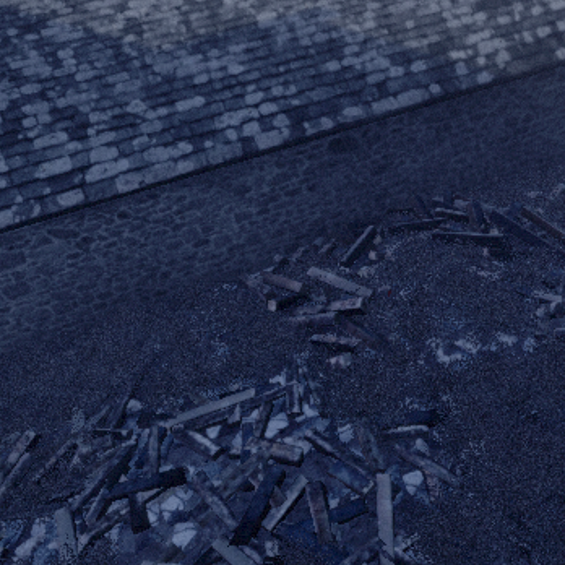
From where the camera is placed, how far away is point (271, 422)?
841 cm

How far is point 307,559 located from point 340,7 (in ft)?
33.7

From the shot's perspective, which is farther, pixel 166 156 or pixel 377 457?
pixel 166 156

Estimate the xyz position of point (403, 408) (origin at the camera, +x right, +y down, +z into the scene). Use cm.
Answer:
(190, 193, 781)

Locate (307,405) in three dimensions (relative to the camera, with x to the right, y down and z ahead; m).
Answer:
(0.47, 1.99, 8.53)

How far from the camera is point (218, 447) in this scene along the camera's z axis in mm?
8209

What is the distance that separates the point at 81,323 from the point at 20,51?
531 centimetres

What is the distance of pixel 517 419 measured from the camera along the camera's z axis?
23.2 feet

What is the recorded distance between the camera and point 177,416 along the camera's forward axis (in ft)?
29.3

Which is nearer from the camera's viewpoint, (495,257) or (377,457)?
(377,457)

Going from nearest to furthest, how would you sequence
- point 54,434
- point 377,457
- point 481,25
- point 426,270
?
point 377,457
point 54,434
point 426,270
point 481,25

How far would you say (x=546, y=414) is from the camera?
6933 mm

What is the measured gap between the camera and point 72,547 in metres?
7.57

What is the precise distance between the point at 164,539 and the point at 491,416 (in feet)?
15.7

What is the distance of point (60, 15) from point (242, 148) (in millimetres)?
4348

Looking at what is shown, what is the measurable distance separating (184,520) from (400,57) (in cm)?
939

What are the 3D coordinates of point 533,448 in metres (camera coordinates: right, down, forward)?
(3.44, 2.28, 6.64)

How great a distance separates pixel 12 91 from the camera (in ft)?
34.5

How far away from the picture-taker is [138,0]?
10896 millimetres

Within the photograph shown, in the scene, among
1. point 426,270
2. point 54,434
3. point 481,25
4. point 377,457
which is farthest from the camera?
point 481,25

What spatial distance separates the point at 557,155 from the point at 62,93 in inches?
436

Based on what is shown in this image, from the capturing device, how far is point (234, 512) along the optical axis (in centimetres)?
744

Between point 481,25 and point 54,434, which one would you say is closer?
point 54,434
